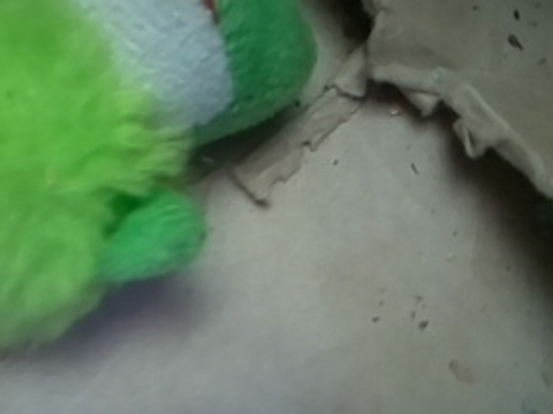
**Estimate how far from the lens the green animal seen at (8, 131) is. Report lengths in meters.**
It's about 0.062 m away.

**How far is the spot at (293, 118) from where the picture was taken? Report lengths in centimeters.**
Its depth is about 9.9 cm.

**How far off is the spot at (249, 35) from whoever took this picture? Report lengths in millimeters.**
I'd say 72 mm.

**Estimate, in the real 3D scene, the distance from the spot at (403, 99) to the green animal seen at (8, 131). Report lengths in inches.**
The distance is about 2.5 in.

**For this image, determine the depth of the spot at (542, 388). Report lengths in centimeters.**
It's roughly 9.5 cm from the lens.

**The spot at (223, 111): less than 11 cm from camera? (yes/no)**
Yes

